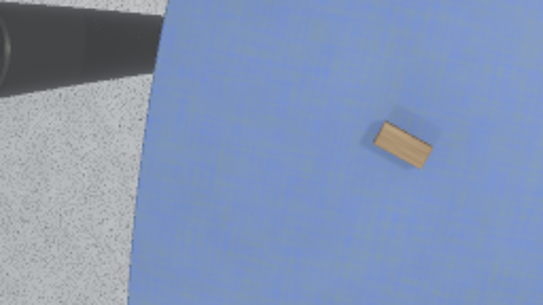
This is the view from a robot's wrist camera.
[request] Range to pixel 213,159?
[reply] 47.4 centimeters
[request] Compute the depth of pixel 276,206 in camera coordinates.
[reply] 47.0 centimeters
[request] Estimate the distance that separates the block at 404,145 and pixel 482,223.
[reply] 9.2 centimeters
